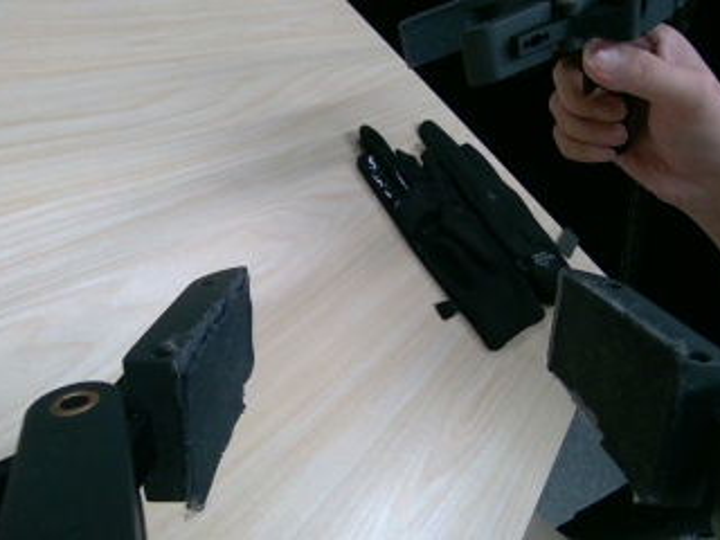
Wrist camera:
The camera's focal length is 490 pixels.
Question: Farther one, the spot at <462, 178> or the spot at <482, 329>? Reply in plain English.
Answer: From the camera's viewpoint, the farther of the spot at <462, 178> and the spot at <482, 329> is the spot at <462, 178>.

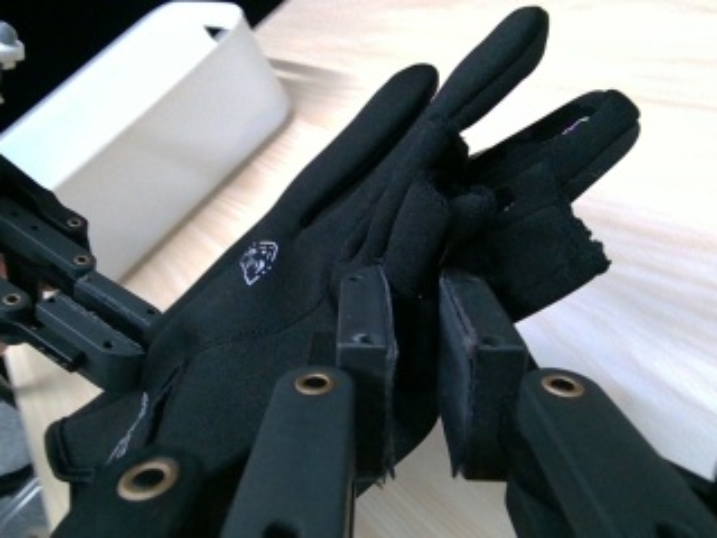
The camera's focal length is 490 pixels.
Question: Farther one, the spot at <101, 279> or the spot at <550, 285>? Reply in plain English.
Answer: From the camera's viewpoint, the farther of the spot at <101, 279> and the spot at <550, 285> is the spot at <101, 279>.

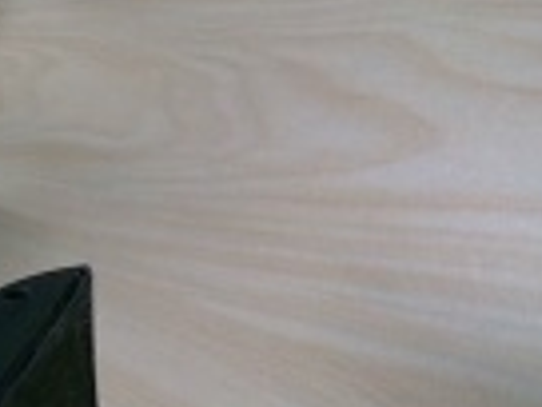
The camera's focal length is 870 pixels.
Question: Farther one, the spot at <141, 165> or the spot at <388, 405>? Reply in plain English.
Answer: From the camera's viewpoint, the farther of the spot at <141, 165> and the spot at <388, 405> is the spot at <141, 165>.

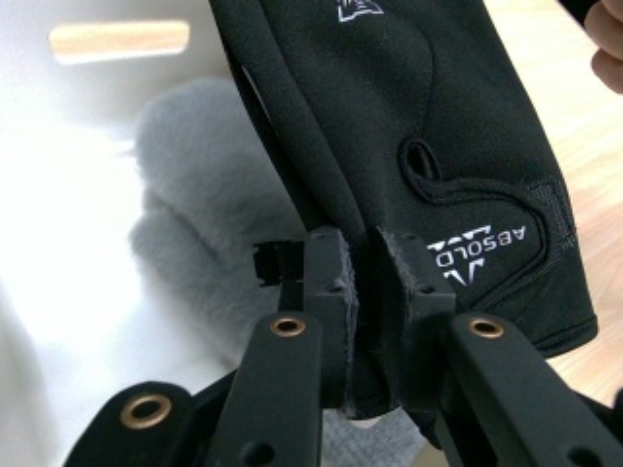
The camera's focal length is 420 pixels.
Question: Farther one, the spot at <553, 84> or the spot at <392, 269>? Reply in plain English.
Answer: From the camera's viewpoint, the farther of the spot at <553, 84> and the spot at <392, 269> is the spot at <553, 84>.

